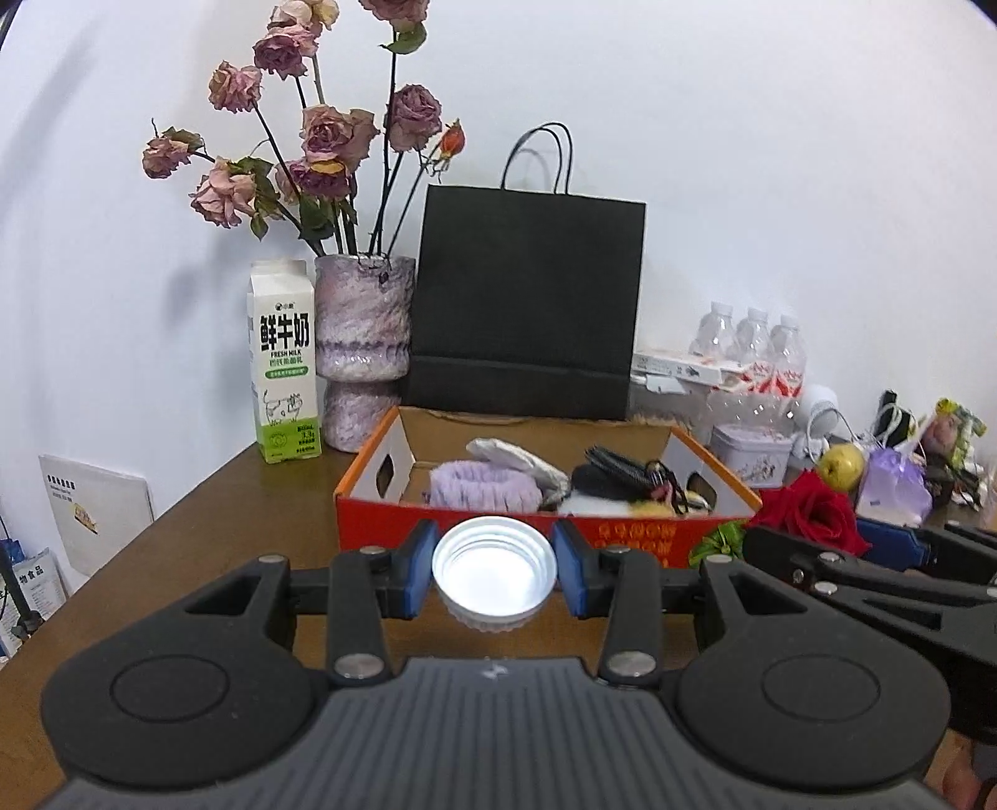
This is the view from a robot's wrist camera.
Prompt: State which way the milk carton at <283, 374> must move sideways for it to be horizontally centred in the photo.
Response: right

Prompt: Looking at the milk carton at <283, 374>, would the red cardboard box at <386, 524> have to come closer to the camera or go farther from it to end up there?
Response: farther

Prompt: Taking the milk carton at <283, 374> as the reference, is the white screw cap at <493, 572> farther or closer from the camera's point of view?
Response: closer

